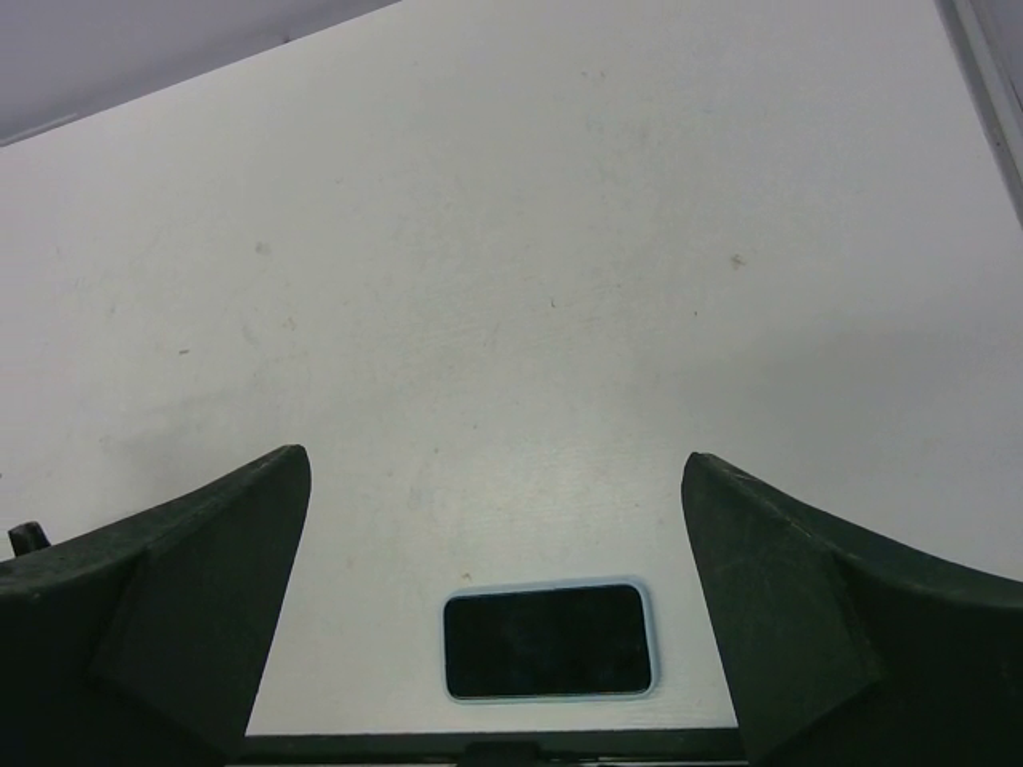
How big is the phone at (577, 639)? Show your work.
Real span ≈ 14.9 cm
Endpoints: (445, 643), (653, 637)
Span in pixels = √((653 − 445)² + (643 − 637)²) = 208 px
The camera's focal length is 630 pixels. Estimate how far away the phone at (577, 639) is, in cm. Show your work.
Depth = focal length × real span / span in pixels = 630 × 14.9 / 208 = 45.1 cm
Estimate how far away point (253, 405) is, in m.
0.58
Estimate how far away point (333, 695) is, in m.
0.48
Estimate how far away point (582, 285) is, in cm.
51.0
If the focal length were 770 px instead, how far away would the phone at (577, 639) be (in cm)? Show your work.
Depth = focal length × real span / span in pixels = 770 × 14.9 / 208 = 55.2 cm
